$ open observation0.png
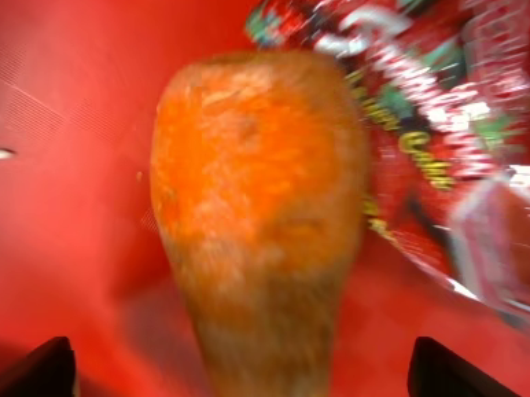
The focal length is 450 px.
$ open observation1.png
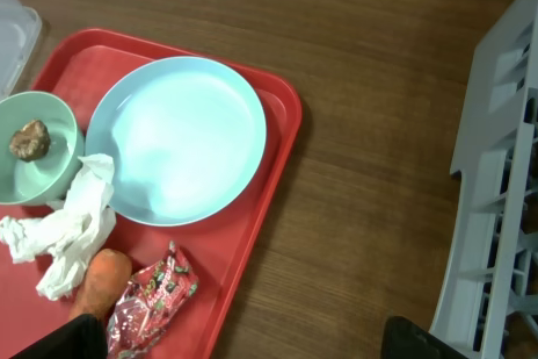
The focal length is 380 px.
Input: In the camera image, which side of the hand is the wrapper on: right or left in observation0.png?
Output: right
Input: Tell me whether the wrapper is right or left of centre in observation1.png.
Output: left
